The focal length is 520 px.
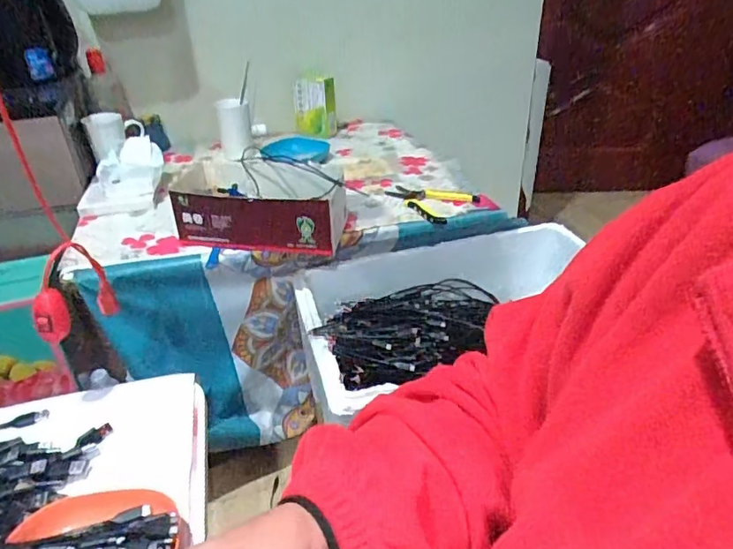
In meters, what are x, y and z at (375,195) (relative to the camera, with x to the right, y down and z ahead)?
(0.017, -0.143, 0.943)

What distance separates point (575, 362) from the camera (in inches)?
10.66

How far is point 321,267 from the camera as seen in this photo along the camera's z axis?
891 mm

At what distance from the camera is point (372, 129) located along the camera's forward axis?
127.3 cm

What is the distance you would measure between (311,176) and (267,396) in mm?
452

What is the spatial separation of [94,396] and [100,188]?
0.468 m

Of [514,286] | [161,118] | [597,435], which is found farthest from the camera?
[161,118]

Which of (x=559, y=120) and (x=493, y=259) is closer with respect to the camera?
(x=493, y=259)

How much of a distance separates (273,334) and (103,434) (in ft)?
1.415

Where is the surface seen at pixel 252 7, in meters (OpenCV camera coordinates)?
(-0.227, -0.531, 1.039)

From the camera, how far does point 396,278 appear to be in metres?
0.944

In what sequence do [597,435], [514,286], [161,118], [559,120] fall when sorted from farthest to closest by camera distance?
[559,120] > [161,118] > [514,286] > [597,435]

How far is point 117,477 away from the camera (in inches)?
19.66

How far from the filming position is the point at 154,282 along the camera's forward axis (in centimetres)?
78.8

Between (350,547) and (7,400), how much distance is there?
0.892m

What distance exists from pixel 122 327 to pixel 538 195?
66.83 inches

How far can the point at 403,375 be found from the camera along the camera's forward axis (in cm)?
70.5

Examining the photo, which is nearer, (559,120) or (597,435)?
(597,435)

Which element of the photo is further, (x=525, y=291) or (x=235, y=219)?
(x=525, y=291)

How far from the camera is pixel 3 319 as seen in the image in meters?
0.845

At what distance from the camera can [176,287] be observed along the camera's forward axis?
2.663 feet

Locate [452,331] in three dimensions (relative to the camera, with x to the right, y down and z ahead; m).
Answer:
(0.127, 0.084, 0.770)

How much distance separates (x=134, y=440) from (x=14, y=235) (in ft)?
2.109
